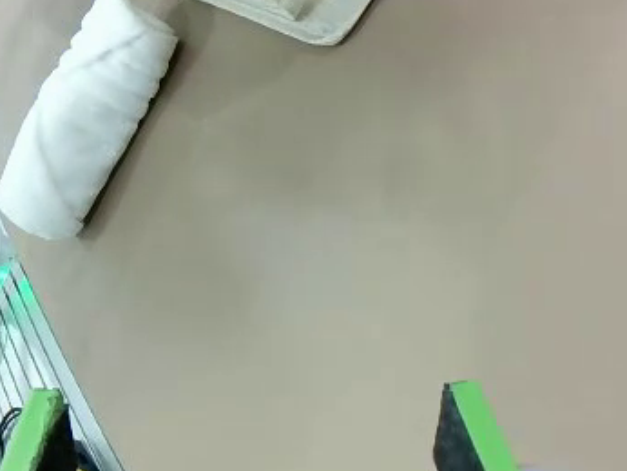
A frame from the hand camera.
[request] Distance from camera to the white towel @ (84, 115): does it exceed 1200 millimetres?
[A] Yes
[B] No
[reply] B
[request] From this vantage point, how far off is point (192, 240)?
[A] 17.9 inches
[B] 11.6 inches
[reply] A
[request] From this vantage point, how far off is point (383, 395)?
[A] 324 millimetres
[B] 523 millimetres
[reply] A
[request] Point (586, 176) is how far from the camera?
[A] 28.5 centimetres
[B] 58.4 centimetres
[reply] A
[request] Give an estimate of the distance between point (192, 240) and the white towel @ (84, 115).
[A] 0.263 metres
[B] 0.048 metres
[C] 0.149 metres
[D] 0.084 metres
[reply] C
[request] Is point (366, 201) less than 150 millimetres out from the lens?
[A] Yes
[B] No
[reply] B
